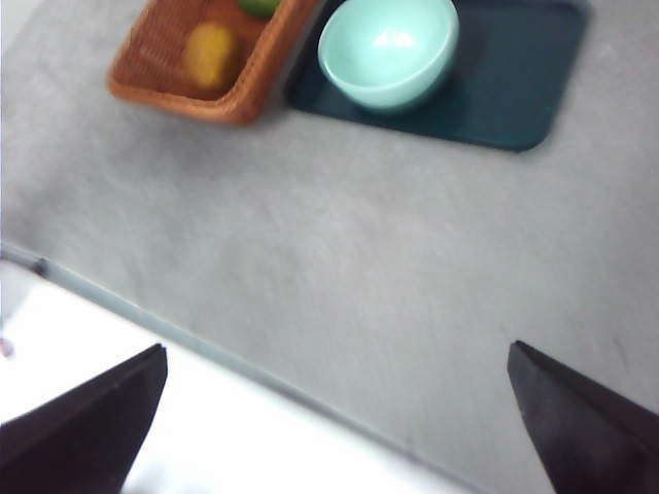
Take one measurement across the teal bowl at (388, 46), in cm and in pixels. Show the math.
True span ≈ 12.0 cm
Edge pixels: (317, 57), (453, 57)
Apparent span = 453 − 317 = 136 px
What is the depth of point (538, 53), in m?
0.417
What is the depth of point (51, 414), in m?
0.086
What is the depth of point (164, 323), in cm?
45.1
